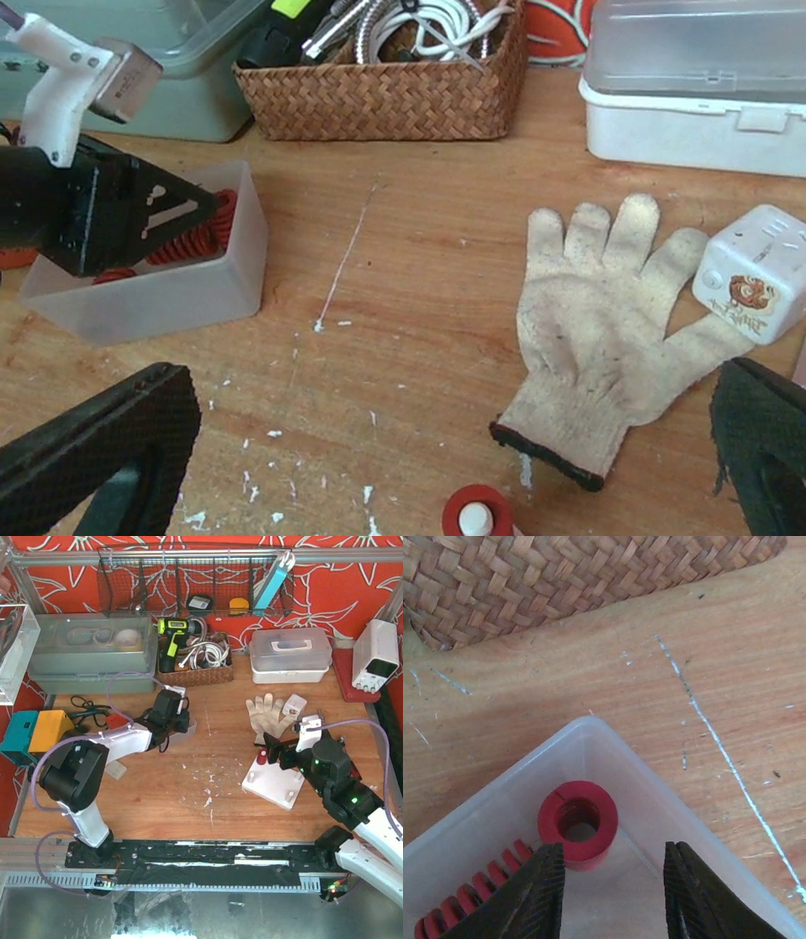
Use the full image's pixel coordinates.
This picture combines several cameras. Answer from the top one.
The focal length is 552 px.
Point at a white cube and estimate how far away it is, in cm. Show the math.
Position in the image: (770, 272)
Edge pixels: (726, 320), (800, 220)
Span in the image = sqrt((800 - 726)^2 + (320 - 220)^2) = 124 px
Real span ≈ 7.6 cm
Distance = focal length * real span / span in the image = 552 * 7.6 / 124 = 33.8 cm
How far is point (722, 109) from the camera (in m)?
0.40
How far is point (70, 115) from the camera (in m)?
0.30
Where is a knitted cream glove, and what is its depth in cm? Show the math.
Position in the image: (609, 328)
Edge pixels: (527, 257), (667, 409)
Span in the image = sqrt((667 - 527)^2 + (409 - 257)^2) = 207 px
Real span ≈ 13.8 cm
Distance = focal length * real span / span in the image = 552 * 13.8 / 207 = 36.8 cm
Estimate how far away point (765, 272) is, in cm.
30.9
